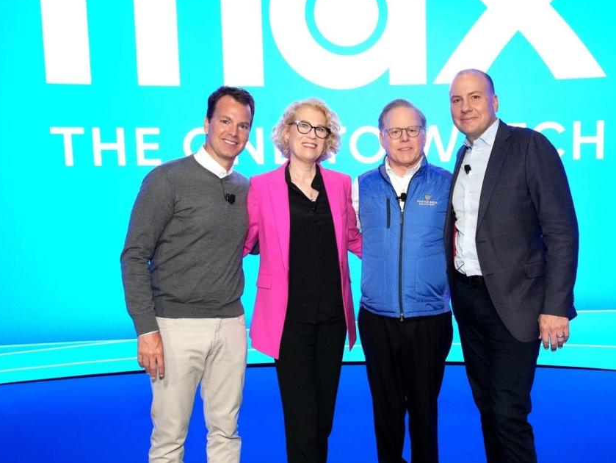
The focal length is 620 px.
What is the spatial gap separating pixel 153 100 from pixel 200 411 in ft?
8.33

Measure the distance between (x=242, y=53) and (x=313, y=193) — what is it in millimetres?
3237

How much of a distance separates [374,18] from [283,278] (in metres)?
3.50

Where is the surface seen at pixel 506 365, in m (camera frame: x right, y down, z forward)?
(0.64, 0.43, 1.95)

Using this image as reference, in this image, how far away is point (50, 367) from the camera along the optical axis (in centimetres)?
484

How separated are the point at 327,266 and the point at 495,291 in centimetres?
56

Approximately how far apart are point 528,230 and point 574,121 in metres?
3.40

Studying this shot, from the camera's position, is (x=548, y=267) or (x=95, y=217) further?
(x=95, y=217)

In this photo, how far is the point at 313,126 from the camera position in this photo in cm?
211

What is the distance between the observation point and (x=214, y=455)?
85.2 inches

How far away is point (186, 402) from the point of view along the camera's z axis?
6.89 feet

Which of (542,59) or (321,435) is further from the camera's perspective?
(542,59)

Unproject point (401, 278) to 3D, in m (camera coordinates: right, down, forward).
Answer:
(0.33, 0.17, 2.19)

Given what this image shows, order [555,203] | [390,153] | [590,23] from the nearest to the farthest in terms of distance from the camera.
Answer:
[555,203], [390,153], [590,23]

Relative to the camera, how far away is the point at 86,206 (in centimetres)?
517

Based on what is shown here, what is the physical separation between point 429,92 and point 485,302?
3321 mm

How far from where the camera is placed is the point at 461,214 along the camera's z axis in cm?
211

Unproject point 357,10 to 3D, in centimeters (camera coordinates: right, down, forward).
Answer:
(40, -171, 497)

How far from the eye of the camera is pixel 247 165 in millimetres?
5191

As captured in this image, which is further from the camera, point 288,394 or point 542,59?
point 542,59

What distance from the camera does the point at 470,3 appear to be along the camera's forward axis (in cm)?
495

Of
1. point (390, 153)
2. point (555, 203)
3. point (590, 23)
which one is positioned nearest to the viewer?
point (555, 203)

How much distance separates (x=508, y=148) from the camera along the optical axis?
201 cm
